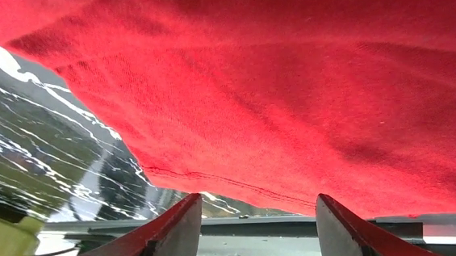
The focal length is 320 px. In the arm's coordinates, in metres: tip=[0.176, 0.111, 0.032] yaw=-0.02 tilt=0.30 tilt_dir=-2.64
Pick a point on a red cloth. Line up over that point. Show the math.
Red cloth: pixel (266, 83)
Going straight down, the gripper lands at: (270, 156)
Gap right in the image: about -0.003 m
Gap up in the image: about 0.049 m
Image right, in the arm's axes = (cos(yaw), sin(yaw)) = (cos(-0.02), sin(-0.02)) = (1.000, -0.020)
Image up, in the arm's axes = (-sin(yaw), cos(yaw)) = (0.020, 1.000)
Move = gap right * image right + gap up * image up = -0.003 * (1.000, -0.020) + 0.049 * (0.020, 1.000) = (-0.002, 0.049) m
Goal = tip + move = (0.176, 0.111) + (-0.002, 0.049) = (0.174, 0.160) m
Distance to move = sqrt((-0.002)^2 + 0.049^2) = 0.049 m
Lined up before the move (within 0.02 m)? 0.049 >= 0.02, so no
